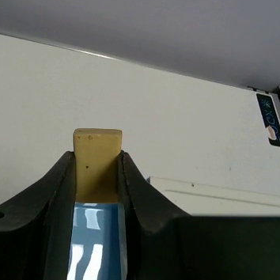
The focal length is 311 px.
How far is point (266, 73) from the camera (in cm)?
61.7
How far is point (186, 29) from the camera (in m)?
0.530
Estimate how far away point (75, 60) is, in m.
0.496
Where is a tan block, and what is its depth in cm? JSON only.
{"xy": [97, 143], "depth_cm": 14.3}
